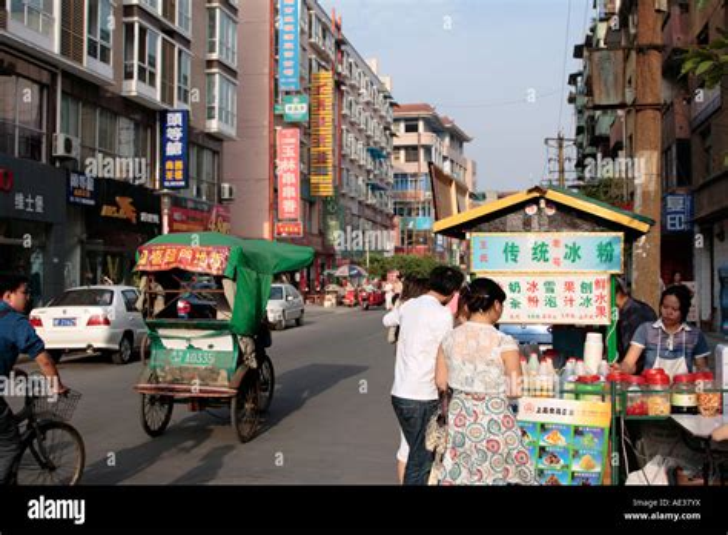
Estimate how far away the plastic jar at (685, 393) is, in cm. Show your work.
Endpoints: (681, 374), (684, 413)
Physical span: about 27.8 cm
Apparent span = sqrt((684 - 681)^2 + (413 - 374)^2) = 39 px
Focal length: about 750 px
Depth = focal length * physical span / apparent span = 750 * 27.8 / 39 = 534.6 cm
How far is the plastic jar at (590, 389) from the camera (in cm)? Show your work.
Endpoints: (575, 388), (604, 388)
Physical span: about 21.9 cm
Apparent span = 604 - 575 = 29 px
Depth = focal length * physical span / apparent span = 750 * 21.9 / 29 = 566.4 cm
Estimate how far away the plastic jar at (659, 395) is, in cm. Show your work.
Endpoints: (657, 369), (658, 416)
Physical span: about 33.5 cm
Apparent span = sqrt((658 - 657)^2 + (416 - 369)^2) = 47 px
Depth = focal length * physical span / apparent span = 750 * 33.5 / 47 = 534.6 cm
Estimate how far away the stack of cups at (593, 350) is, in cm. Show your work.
Endpoints: (594, 332), (592, 374)
Physical span: about 35.5 cm
Apparent span = sqrt((594 - 592)^2 + (374 - 332)^2) = 42 px
Depth = focal length * physical span / apparent span = 750 * 35.5 / 42 = 633.9 cm
